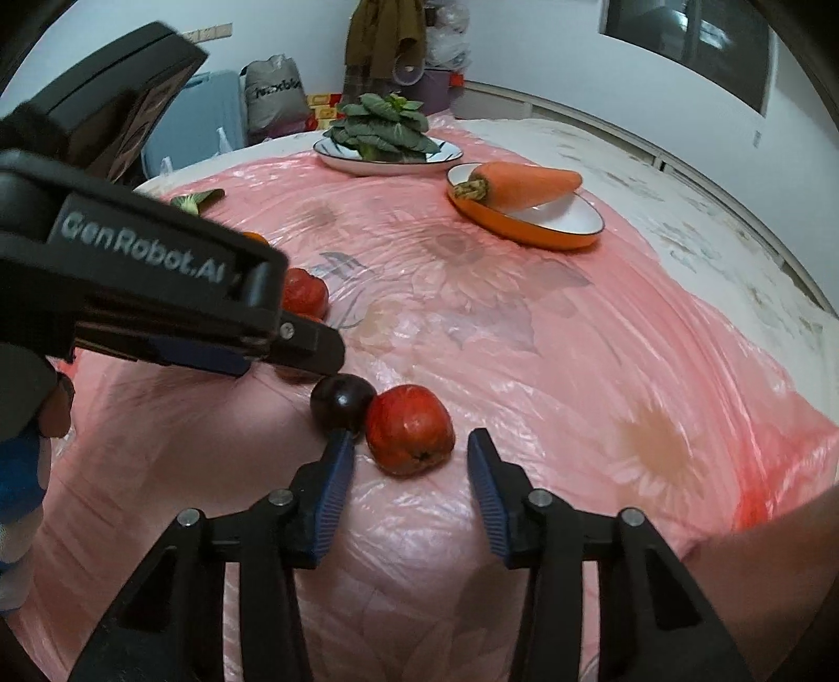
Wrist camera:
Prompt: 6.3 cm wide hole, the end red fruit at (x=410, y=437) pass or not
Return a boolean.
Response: True

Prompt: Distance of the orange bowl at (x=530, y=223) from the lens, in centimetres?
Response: About 23.6 cm from the camera.

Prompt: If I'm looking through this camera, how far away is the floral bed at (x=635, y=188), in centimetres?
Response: I'd say 47.9 cm.

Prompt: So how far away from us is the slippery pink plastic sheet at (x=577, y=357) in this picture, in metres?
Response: 0.167 m, roughly.

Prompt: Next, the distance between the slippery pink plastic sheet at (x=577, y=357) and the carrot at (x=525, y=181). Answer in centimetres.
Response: Best guess: 18.3 cm.

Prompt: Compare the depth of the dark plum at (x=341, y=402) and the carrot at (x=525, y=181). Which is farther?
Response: It's the carrot.

